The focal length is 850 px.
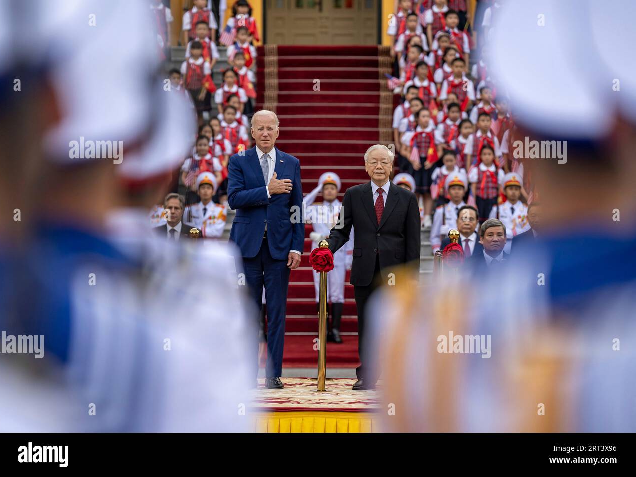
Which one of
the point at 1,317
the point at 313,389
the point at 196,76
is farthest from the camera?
the point at 196,76

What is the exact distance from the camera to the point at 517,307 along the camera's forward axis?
4.27 m

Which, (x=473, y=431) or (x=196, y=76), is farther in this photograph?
(x=196, y=76)

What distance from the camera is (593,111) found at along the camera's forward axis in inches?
170

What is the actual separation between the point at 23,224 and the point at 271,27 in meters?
11.1

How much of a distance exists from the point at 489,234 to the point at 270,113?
154 centimetres

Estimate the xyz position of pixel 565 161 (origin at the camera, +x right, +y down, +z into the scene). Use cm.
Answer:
(127, -39, 433)

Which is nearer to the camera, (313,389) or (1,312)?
(1,312)

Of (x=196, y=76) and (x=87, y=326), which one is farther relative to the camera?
(x=196, y=76)

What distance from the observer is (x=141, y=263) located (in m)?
4.33

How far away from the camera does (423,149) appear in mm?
9610

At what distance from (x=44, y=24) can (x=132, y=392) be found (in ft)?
6.22

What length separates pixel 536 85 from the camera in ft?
14.5

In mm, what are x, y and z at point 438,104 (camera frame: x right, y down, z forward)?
(1476, -1644, 10353)

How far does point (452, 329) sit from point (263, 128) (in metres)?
1.64

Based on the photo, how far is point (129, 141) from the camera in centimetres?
446

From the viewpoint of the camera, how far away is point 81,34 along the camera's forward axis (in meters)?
4.32

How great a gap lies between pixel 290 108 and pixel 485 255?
6716mm

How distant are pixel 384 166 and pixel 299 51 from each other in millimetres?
7948

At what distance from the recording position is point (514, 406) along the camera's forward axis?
13.8ft

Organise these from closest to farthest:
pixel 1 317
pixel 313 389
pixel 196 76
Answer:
pixel 1 317
pixel 313 389
pixel 196 76

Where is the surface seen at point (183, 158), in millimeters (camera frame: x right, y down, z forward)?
(-866, -511, 5441)

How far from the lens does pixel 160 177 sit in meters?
4.67
